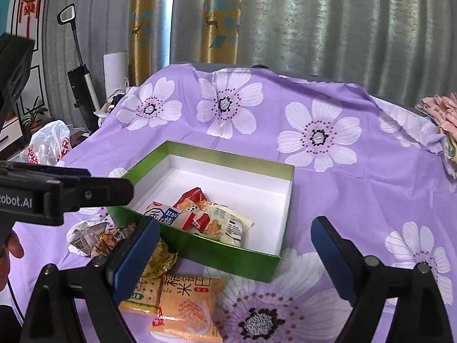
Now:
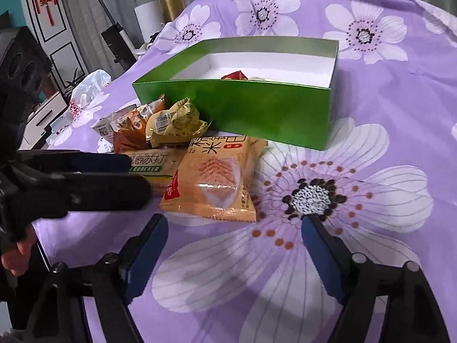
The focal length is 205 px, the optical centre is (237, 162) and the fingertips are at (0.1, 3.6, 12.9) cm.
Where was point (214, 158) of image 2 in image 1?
[188, 301]
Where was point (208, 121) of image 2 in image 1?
[175, 251]
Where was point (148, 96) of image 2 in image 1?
[120, 220]
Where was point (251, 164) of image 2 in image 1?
[214, 298]
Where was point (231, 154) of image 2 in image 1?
[201, 298]
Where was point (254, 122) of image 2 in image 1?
[214, 256]
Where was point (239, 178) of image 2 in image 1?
[209, 319]
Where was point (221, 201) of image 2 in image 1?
[197, 332]
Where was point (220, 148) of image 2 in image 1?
[191, 291]
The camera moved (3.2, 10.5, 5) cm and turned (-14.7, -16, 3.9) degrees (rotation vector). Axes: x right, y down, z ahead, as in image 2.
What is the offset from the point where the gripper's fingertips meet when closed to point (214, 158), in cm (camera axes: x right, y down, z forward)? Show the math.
Match in image 1: (188, 301)
Lens distortion: too large to triangulate
Estimated depth ≈ 17.4 cm
Right of the camera = (x − centre x) × depth ÷ focal length = (214 − 237) × 17.4 ÷ 205 = -2.0 cm
Down from the camera = (y − centre y) × depth ÷ focal length = (158 − 162) × 17.4 ÷ 205 = -0.3 cm
From the fingertips = (right, down, depth) − fingertips = (-2.0, -0.3, 17.4) − (0.1, 3.6, 12.9) = (-2.1, -3.9, 4.5) cm
If I closed now, would that point be between the fingertips? no
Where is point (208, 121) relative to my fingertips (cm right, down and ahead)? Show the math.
Match in image 1: (175, 251)
Lens distortion: too large to triangulate
Estimated depth ≈ 24.5 cm
Right of the camera = (x − centre x) × depth ÷ focal length = (208 − 237) × 24.5 ÷ 205 = -3.5 cm
Down from the camera = (y − centre y) × depth ÷ focal length = (121 − 162) × 24.5 ÷ 205 = -4.9 cm
From the fingertips = (right, down, depth) − fingertips = (-3.5, -4.9, 24.5) − (0.1, 3.6, 12.9) = (-3.6, -8.5, 11.6) cm
If I closed now, would that point be between the fingertips? no
